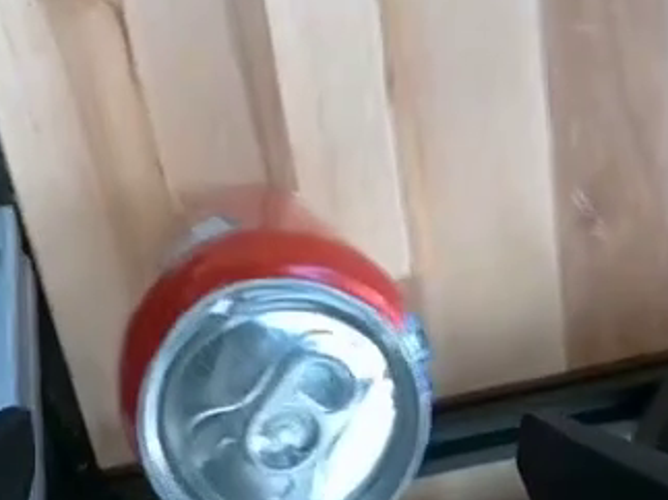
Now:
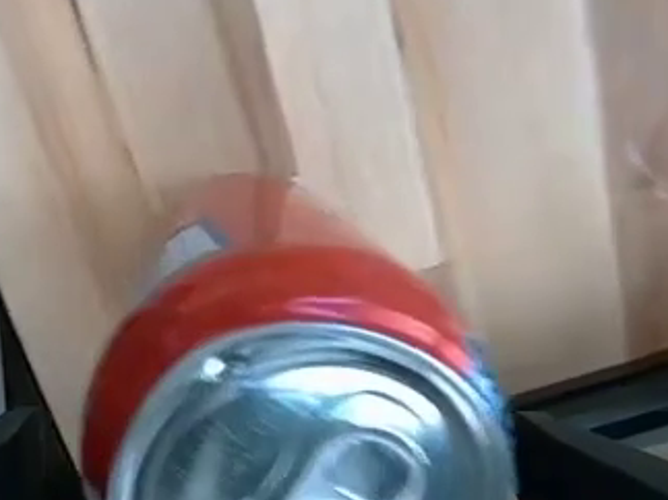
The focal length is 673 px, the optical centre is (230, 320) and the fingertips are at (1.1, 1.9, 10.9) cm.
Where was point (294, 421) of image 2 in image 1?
[275, 346]
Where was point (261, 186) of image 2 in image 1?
[268, 193]
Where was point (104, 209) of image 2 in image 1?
[134, 207]
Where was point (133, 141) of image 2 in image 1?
[163, 152]
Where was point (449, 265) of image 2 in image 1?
[420, 278]
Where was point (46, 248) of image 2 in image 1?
[82, 235]
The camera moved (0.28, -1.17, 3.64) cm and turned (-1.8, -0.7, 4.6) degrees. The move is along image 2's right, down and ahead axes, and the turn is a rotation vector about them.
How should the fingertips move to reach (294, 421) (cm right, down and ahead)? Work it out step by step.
In image 1: (275, 346)
Lens distortion: small
Corrected for the turn = (275, 346) rotated by (1.8, 0.7, -4.6) degrees = (284, 321)
Parallax in y = 321 − 421 = -100 px
Pixels from centre = 321 − 320 = 1 px
Depth = (focal length × move down − pixels from centre × move ahead) / parallax = (673 × (-1.17) − 1 × 3.64) / (-100) = (-787.41 − 3.64) / (-100) = -791.05 / (-100) = 7.9 cm
Right of the camera = (x − centre x) × depth / focal length = (294 − 230) × 7.9 / 673 = 0.8 cm
Down from the camera = (y − centre y) × depth / focal length = (421 − 320) × 7.9 / 673 = 1.2 cm
Offset = (right, down, depth) − fingertips = (0.8, 1.2, 7.9) − (1.1, 1.9, 10.9) = (-0.3, -0.7, -3.0) cm
Would the fingertips close on that exact spot? maybe
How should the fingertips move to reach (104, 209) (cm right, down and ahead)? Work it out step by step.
In image 1: (134, 207)
Lens distortion: small
Corrected for the turn = (134, 207) rotated by (1.8, 0.7, -4.6) degrees = (132, 193)
Parallax in x = 132 − 104 = 28 px
Pixels from centre = 132 − 230 = -98 px
Depth = (focal length × move right − pixels from centre × move ahead) / parallax = (673 × 0.28 − (-98) × 3.64) / 28 = (188.44 − (-356.72)) / 28 = 545.16 / 28 = 19.5 cm
Right of the camera = (x − centre x) × depth / focal length = (104 − 230) × 19.5 / 673 = -3.7 cm
Down from the camera = (y − centre y) × depth / focal length = (209 − 320) × 19.5 / 673 = -3.2 cm
Offset = (right, down, depth) − fingertips = (-3.7, -3.2, 19.5) − (1.1, 1.9, 10.9) = (-4.8, -5.1, 8.6) cm
Would the fingertips close on that exact spot? no
